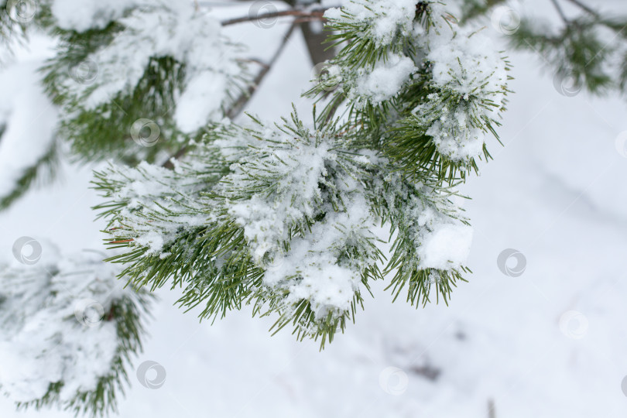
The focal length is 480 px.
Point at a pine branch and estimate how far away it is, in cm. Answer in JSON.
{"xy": [279, 14], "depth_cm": 53.8}
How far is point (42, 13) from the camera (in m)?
0.55
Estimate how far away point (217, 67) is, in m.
0.51
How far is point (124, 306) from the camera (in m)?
0.56
